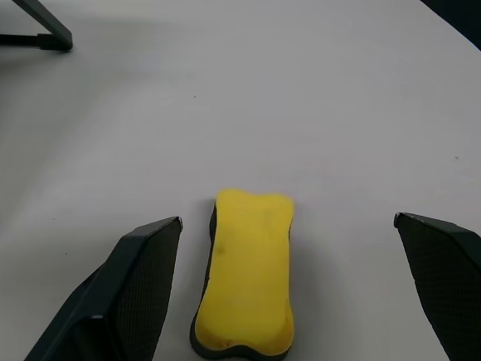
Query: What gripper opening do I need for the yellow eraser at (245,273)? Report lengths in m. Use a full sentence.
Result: To fit around the yellow eraser at (245,273), the fingers should spread 0.030 m.
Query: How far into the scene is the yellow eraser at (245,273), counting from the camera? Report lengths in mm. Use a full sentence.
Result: Along the camera's viewing axis, the yellow eraser at (245,273) is 120 mm out.
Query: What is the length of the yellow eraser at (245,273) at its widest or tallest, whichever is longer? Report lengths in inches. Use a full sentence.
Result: In the real world, the longest dimension of the yellow eraser at (245,273) is about 2.5 in.
